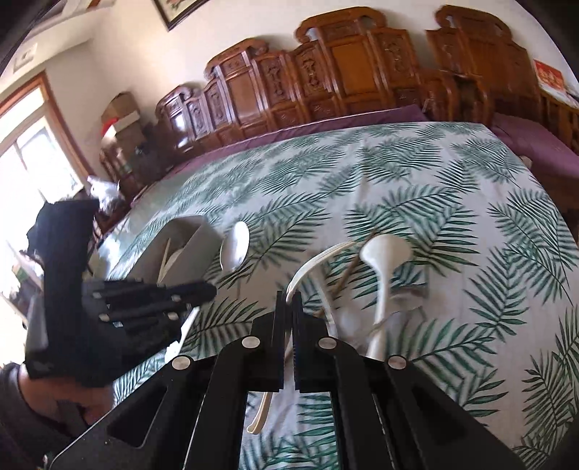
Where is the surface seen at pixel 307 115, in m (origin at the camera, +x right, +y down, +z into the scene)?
(0.106, -0.727, 1.109)

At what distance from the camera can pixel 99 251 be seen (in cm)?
66.9

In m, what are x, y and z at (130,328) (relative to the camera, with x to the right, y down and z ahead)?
(-0.096, 0.052, 0.104)

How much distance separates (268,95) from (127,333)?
1.388 metres

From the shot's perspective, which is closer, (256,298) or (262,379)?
(262,379)

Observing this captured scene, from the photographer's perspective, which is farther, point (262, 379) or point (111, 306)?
point (111, 306)

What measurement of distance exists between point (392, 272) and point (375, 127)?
0.468m

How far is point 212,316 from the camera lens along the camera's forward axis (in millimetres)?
247

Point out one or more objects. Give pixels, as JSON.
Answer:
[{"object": "thin white curve", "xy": [312, 263]}, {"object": "purple cushioned bench", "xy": [538, 148]}]

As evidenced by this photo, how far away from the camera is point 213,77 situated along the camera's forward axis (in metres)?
1.149

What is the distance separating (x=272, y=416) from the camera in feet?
0.478

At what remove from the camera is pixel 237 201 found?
0.434 m

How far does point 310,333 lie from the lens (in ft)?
0.294

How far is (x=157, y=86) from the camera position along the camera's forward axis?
1.308 metres

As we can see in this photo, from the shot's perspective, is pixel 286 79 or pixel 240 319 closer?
pixel 240 319

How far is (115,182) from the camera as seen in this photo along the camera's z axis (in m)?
1.486

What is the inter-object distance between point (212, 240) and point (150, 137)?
2.043 m

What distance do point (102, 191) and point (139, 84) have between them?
105.3 centimetres
